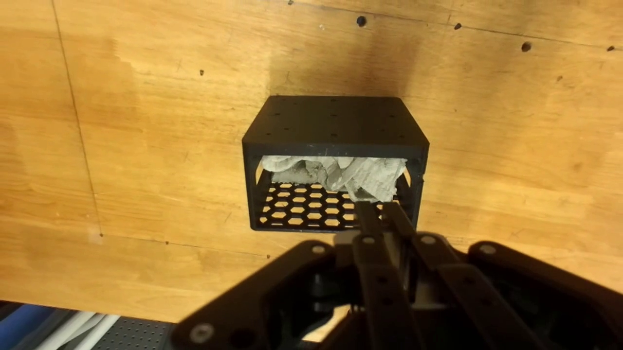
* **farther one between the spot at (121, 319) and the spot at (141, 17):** the spot at (121, 319)
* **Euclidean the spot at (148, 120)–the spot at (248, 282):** 34.6 cm
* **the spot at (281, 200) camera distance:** 30.3 cm
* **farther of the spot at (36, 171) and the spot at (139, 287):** the spot at (139, 287)
